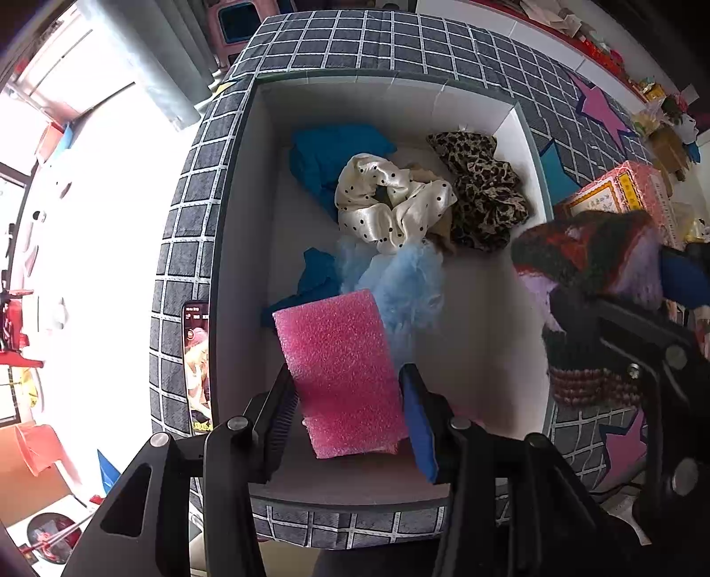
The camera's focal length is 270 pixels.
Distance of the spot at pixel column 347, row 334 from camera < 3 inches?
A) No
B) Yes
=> A
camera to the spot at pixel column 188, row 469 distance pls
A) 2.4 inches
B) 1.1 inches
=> A
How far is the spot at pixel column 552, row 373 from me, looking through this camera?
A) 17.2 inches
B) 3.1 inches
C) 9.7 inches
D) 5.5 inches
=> B
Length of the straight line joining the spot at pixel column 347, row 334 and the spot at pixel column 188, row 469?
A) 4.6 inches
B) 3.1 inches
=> B
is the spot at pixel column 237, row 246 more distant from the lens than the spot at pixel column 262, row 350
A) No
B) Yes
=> A
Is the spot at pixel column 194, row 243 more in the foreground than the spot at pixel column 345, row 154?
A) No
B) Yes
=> A
